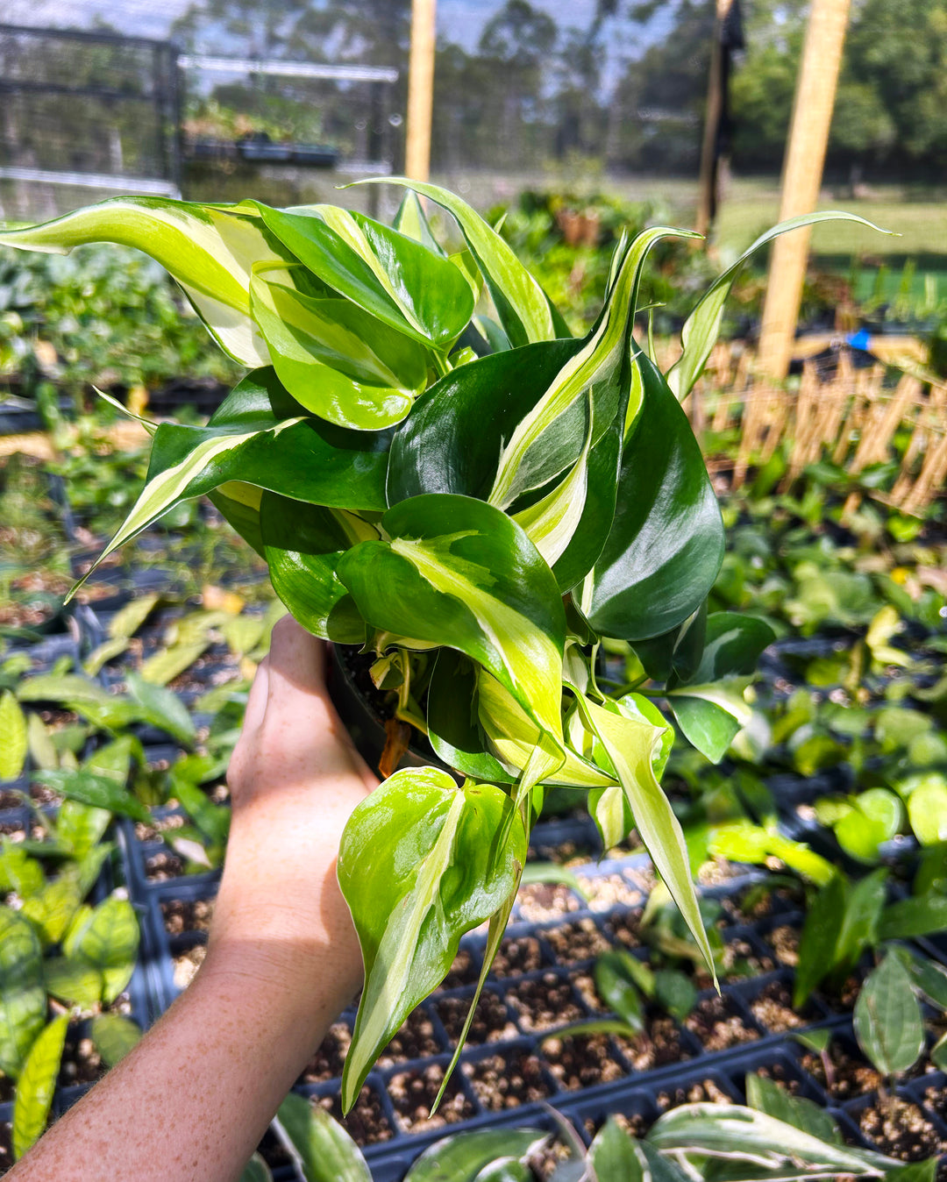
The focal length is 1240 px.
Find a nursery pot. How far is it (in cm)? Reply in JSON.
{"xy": [369, 712], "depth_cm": 53.5}
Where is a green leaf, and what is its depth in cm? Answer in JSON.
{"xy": [418, 893], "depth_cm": 42.8}
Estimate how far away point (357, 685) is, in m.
0.550
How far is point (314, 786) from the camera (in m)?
0.531
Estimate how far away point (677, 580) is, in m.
0.469
